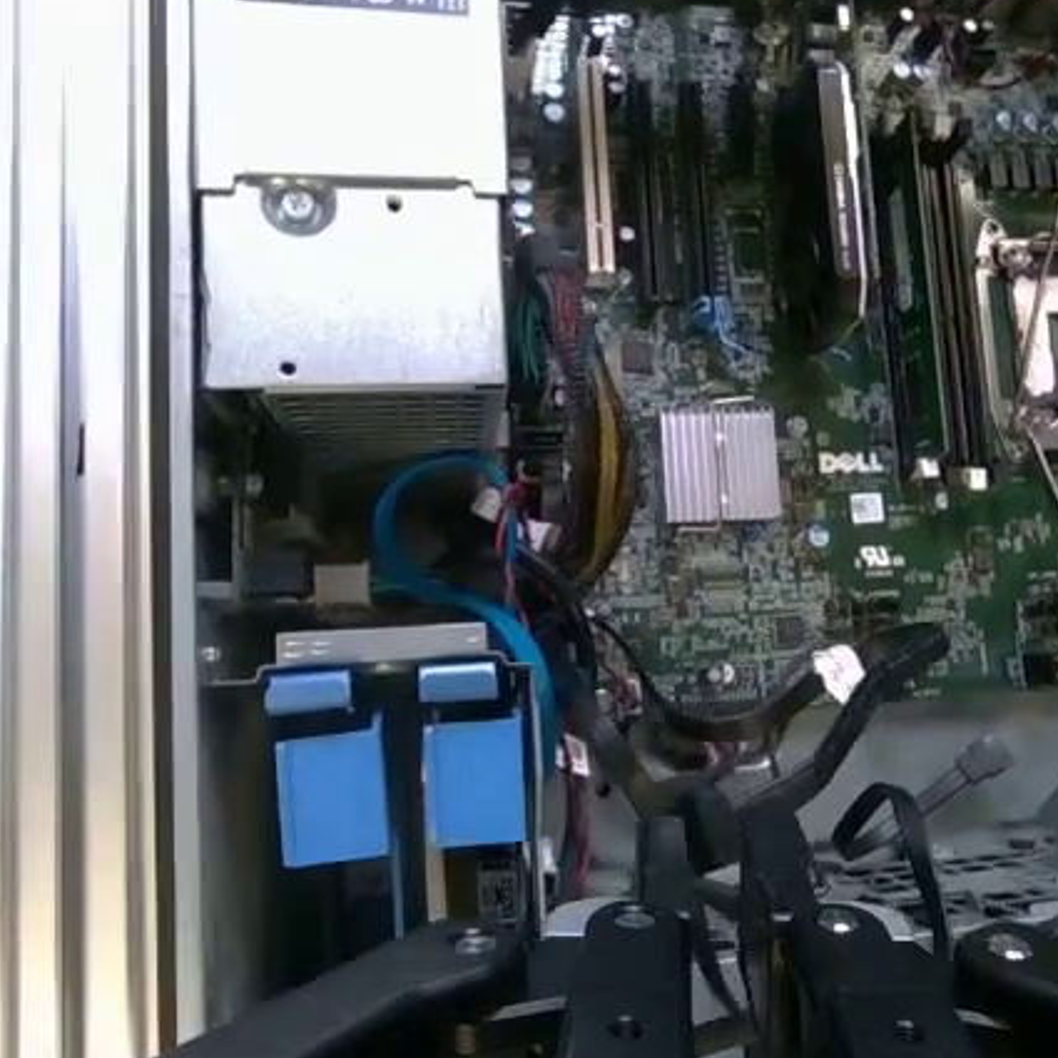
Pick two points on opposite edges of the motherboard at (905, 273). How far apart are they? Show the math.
Actual size ~ 26.9 cm
Endpoints: (878, 23), (952, 688)
Size in pixels = sqrt((952 - 878)**2 + (688 - 23)**2) = 669 px
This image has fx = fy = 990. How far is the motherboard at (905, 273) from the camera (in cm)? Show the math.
Distance from the camera = focal length * actual size / size in pixels = 990 * 26.9 / 669 = 39.8 cm
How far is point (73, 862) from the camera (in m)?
0.339
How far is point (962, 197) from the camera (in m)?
0.400
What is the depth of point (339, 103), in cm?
21.2
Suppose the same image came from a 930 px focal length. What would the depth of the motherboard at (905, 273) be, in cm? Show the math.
Distance from the camera = focal length * actual size / size in pixels = 930 * 26.9 / 669 = 37.4 cm
